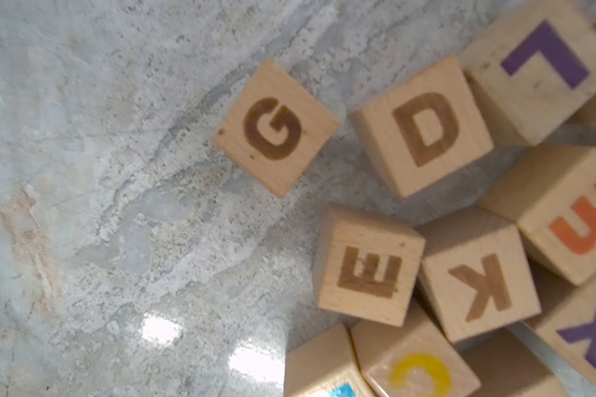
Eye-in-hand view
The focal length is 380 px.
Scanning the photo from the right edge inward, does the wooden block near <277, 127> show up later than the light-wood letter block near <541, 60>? yes
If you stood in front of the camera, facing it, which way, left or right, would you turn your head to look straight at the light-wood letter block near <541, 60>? left
